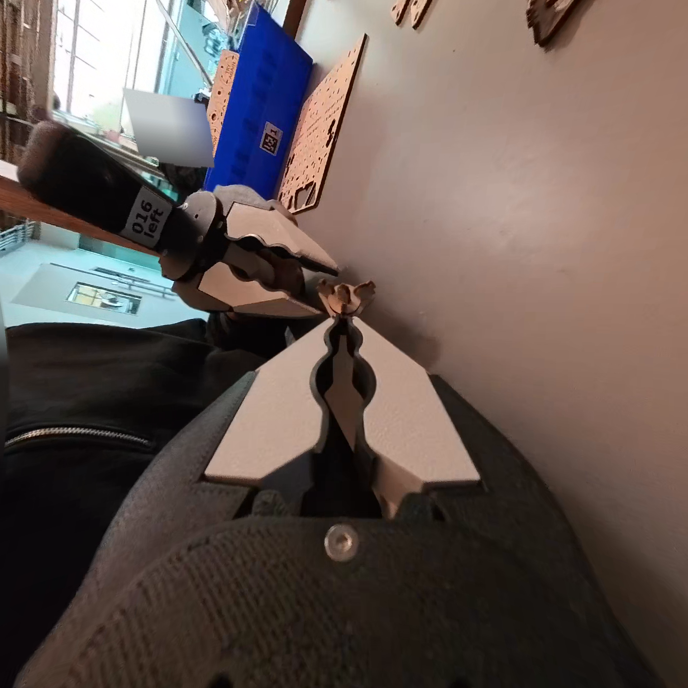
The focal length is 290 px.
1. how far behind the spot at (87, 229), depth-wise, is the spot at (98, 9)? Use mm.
2645 millimetres.
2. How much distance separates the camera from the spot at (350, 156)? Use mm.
284 millimetres.
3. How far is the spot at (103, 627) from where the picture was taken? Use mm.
41 millimetres.
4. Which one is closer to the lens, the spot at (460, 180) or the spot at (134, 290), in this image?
The spot at (460, 180).
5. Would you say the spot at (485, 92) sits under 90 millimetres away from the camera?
Nope.
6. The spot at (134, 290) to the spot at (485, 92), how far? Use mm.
5702 millimetres.
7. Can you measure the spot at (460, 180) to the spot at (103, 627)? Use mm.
203 millimetres.
